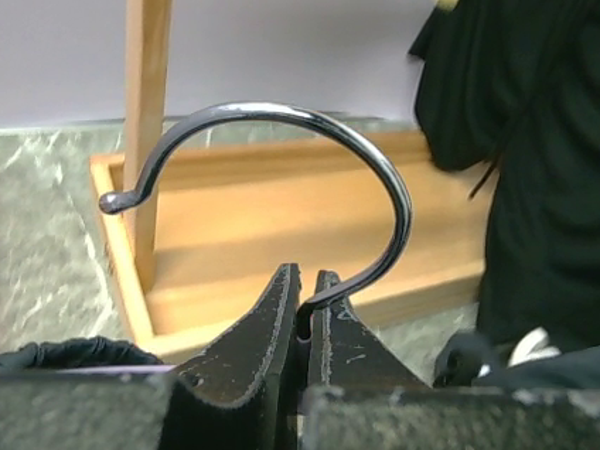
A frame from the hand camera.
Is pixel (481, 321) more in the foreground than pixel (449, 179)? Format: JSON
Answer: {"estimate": true}
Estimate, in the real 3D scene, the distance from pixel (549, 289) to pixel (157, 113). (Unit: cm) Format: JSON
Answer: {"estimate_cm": 40.6}
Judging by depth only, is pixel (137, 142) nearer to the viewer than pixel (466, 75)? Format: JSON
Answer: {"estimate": true}
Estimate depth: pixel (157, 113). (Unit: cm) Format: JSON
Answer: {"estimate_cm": 38.2}
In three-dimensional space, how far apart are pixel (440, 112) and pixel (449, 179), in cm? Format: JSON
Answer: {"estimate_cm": 9.2}
